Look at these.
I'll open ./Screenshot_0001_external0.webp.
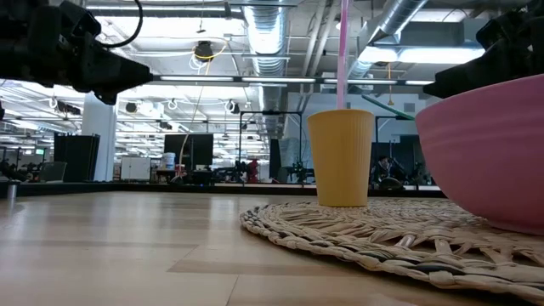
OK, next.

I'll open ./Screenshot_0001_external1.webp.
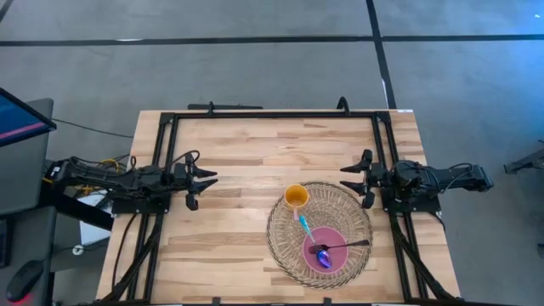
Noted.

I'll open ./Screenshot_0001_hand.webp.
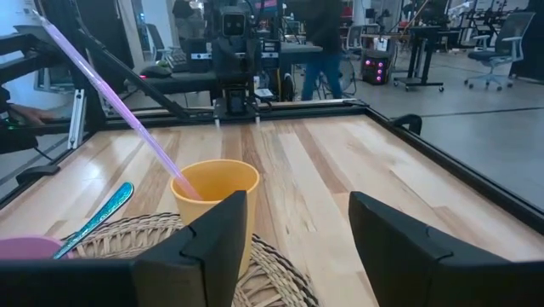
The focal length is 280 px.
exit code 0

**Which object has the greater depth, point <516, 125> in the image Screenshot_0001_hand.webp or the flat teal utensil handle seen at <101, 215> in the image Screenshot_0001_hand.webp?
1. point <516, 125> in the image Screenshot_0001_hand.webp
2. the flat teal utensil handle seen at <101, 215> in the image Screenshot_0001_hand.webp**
1.

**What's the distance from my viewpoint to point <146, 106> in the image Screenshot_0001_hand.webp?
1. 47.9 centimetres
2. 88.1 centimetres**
2.

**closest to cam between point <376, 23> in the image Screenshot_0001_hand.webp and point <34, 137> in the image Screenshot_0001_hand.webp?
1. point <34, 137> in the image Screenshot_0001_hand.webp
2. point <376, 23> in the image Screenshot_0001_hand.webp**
1.

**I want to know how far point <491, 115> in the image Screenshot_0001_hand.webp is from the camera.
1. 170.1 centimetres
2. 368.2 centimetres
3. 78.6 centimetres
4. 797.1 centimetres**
2.

